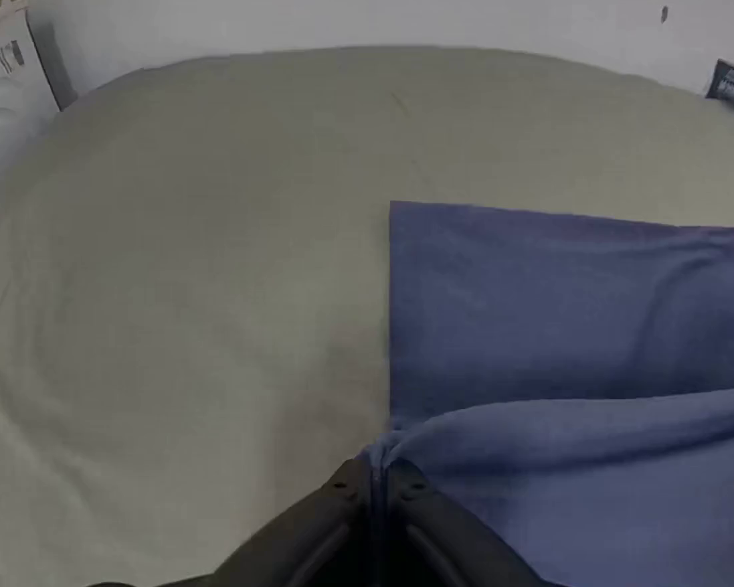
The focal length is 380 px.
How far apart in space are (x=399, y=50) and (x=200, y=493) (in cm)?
81.0

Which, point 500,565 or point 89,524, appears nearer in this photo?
point 500,565

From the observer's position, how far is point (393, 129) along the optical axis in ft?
1.309

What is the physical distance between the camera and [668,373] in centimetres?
18.9

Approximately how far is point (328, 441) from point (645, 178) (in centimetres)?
41.9

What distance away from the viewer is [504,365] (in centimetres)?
20.1

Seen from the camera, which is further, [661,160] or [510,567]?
[661,160]

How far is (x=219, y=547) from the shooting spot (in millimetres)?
149

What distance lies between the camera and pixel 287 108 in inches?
18.24

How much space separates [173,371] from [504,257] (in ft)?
0.753

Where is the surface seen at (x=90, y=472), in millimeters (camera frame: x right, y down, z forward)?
(-167, 105, 172)

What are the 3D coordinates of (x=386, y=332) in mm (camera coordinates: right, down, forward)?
(11, 23, 224)

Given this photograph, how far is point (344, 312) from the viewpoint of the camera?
23.6 centimetres

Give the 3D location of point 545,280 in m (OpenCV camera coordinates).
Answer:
(0.117, -0.009, 0.232)

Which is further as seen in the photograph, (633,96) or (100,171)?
(633,96)

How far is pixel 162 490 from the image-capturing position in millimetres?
167

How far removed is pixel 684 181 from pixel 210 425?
0.535m

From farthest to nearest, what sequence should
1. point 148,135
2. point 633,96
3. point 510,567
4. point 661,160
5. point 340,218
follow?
1. point 633,96
2. point 148,135
3. point 661,160
4. point 340,218
5. point 510,567

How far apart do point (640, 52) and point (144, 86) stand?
115.6 centimetres

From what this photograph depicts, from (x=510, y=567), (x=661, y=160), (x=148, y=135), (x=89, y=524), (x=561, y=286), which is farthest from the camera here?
(x=148, y=135)

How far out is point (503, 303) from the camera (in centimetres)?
22.6

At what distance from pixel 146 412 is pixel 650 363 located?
1.020 ft

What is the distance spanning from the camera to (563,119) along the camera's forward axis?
0.430 meters
